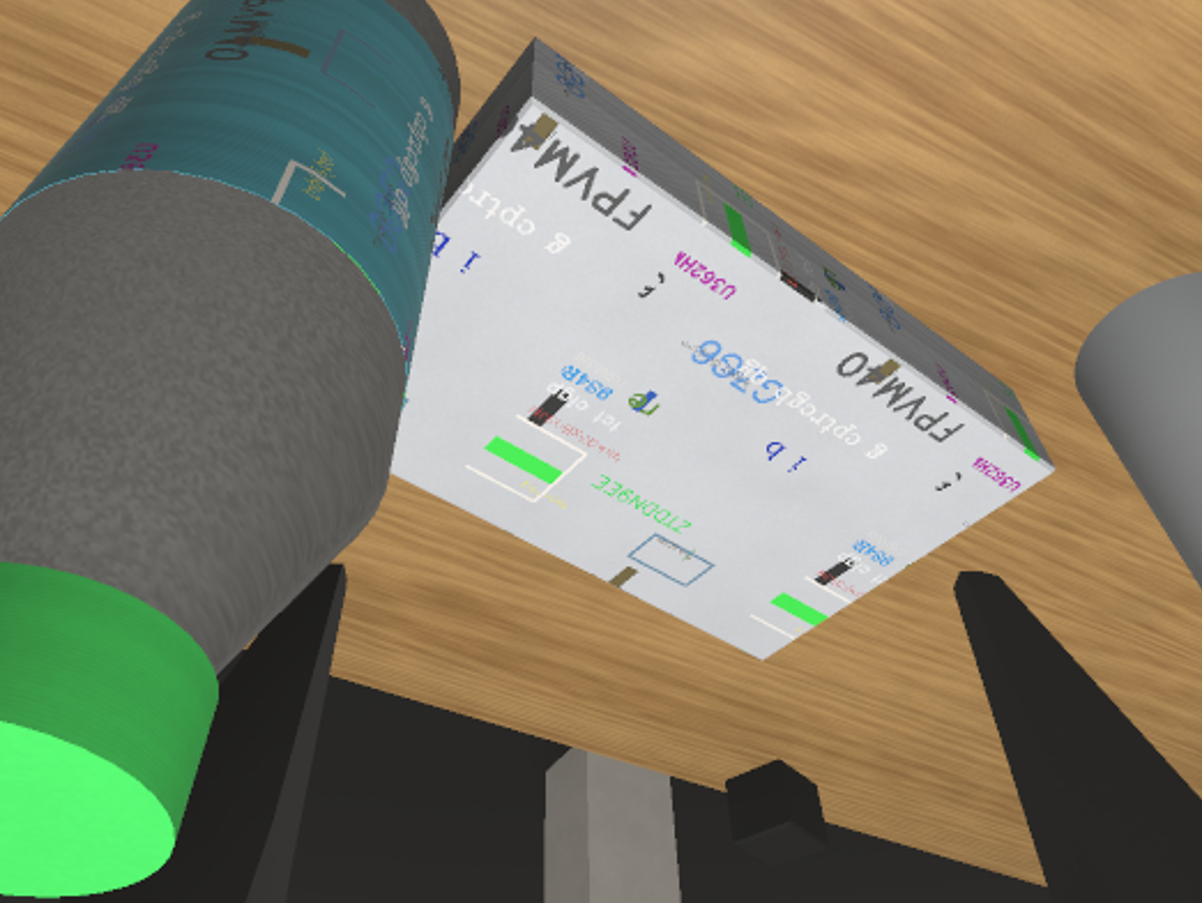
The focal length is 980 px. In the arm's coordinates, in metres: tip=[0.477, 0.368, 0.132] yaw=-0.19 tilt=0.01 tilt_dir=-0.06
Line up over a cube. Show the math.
Cube: pixel (777, 814)
Spot straight below the gripper: (623, 280)
Error right in the image ≈ 0.059 m
Error up in the image ≈ -0.220 m
Image right, in the arm's axes = (cos(yaw), sin(yaw)) = (cos(-0.19), sin(-0.19)) = (0.982, -0.189)
Image up, in the arm's axes = (-sin(yaw), cos(yaw)) = (0.189, 0.982)
Move = error right · image right + error up · image up = 0.059 · (0.982, -0.189) + (-0.220) · (0.189, 0.982) = (0.016, -0.227) m
New position = tip + move = (0.477, 0.368) + (0.016, -0.227) = (0.493, 0.141) m
Distance to move = √(0.016² + (-0.227)²) = 0.228 m
Lined up already (within 0.02 m)? 0.228 ≥ 0.02, so no
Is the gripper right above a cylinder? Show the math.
Cylinder: pixel (1200, 427)
Spot straight below the gripper: (623, 280)
Error right in the image ≈ 0.111 m
Error up in the image ≈ -0.027 m
Image right, in the arm's axes = (cos(yaw), sin(yaw)) = (cos(-0.19), sin(-0.19)) = (0.982, -0.189)
Image up, in the arm's axes = (-sin(yaw), cos(yaw)) = (0.189, 0.982)
Move = error right · image right + error up · image up = 0.111 · (0.982, -0.189) + (-0.027) · (0.189, 0.982) = (0.104, -0.047) m
New position = tip + move = (0.477, 0.368) + (0.104, -0.047) = (0.581, 0.321) m
Distance to move = √(0.104² + (-0.047)²) = 0.114 m
Lined up (within 0.02 m)? 0.114 ≥ 0.02, so no
